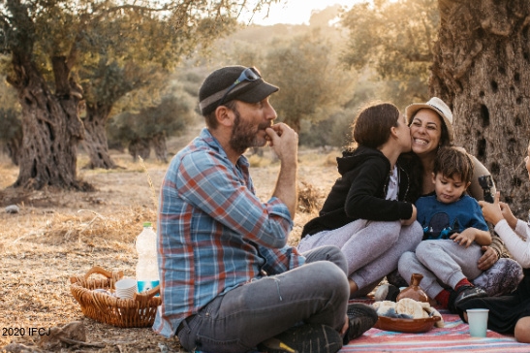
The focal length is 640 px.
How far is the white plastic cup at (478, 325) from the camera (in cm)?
380.0
